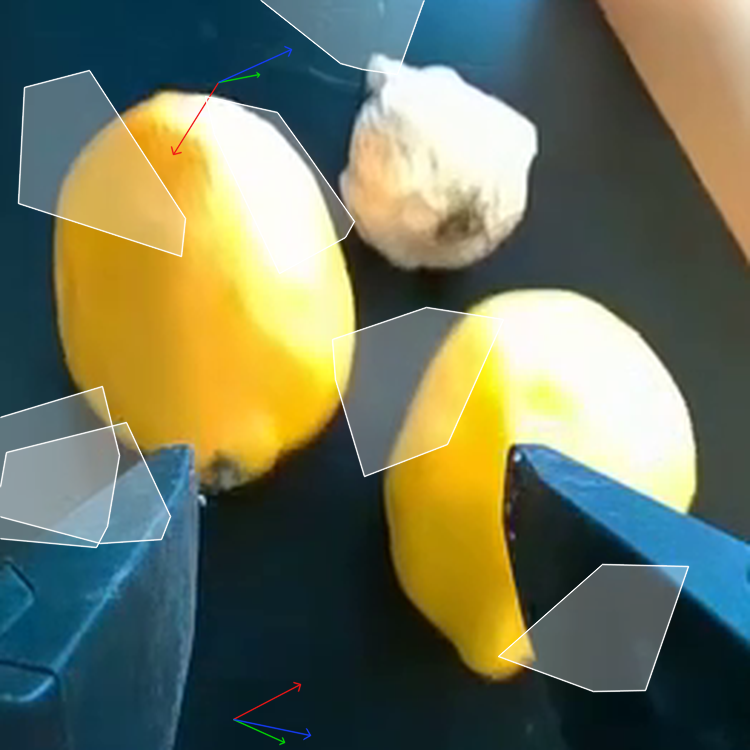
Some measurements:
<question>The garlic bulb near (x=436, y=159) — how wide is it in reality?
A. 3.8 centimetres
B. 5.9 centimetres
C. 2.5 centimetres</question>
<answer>A. 3.8 centimetres</answer>
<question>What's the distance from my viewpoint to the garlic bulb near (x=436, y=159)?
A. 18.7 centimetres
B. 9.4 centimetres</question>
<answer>A. 18.7 centimetres</answer>
